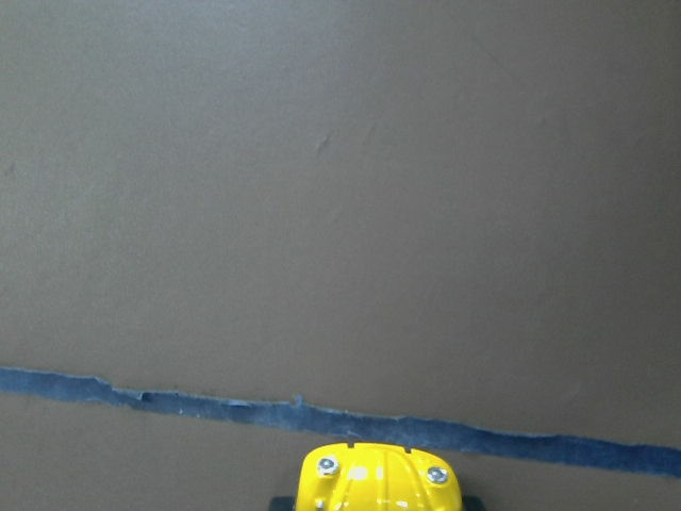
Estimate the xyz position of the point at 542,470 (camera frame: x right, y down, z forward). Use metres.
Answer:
(0.067, 0.071, 0.165)

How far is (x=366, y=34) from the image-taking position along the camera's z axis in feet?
0.70

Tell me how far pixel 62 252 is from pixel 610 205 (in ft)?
0.69

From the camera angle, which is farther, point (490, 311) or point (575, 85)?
point (575, 85)

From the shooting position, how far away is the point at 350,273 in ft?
0.60

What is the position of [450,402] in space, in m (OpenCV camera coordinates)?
(0.038, 0.050, 0.171)

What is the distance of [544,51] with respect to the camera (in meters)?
0.21

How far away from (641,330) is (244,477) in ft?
0.49

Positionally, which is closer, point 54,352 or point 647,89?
point 54,352

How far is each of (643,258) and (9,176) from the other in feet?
0.81

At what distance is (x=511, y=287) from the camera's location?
183 millimetres

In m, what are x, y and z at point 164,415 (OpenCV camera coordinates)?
(-0.060, 0.054, 0.169)

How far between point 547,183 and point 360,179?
7.4 centimetres

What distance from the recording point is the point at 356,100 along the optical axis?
0.20 meters

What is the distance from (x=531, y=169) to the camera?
196 millimetres

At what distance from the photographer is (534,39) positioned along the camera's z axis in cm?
21.4

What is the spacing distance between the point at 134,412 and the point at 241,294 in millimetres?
53

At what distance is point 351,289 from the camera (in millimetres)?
182

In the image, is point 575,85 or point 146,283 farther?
point 575,85

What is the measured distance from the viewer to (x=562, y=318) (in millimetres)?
180

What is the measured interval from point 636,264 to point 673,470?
0.07 m
